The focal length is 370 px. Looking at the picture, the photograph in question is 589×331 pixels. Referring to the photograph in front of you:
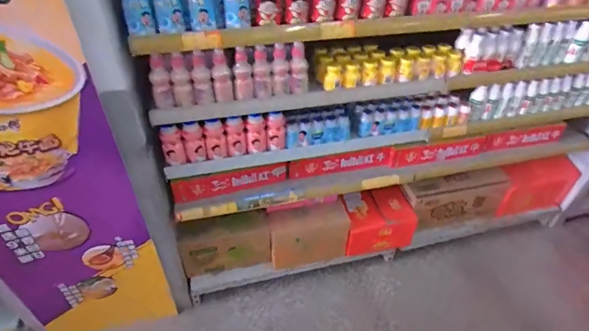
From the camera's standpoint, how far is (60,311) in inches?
49.74

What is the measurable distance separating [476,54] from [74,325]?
64.12 inches

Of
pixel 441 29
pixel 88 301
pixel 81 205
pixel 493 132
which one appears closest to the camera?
pixel 81 205

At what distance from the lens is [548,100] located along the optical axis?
135.9cm

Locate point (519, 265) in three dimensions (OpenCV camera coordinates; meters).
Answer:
(1.017, 0.453, 1.676)

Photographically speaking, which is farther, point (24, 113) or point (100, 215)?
point (100, 215)

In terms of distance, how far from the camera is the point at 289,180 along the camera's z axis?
135.6 centimetres

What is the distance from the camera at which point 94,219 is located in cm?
106.8

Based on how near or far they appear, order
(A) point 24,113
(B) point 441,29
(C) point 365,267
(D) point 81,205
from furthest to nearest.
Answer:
(C) point 365,267 → (B) point 441,29 → (D) point 81,205 → (A) point 24,113

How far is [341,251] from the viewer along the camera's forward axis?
1.504m

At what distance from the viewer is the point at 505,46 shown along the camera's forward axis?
3.813ft

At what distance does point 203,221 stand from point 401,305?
926 mm

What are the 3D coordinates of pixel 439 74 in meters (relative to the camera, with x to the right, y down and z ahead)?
(0.443, -0.280, 1.136)

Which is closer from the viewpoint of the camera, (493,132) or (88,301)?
(88,301)

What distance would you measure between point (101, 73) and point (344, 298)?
1.262m

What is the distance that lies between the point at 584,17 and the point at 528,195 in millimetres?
833

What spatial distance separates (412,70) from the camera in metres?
1.121

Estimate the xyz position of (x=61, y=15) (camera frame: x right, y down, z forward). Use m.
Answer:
(-0.574, -0.369, 0.915)

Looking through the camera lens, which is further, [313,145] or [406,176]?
[406,176]

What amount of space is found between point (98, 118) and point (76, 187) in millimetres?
219

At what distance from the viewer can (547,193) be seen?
175.0 cm

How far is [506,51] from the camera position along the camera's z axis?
3.856 ft

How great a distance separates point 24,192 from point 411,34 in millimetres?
1181
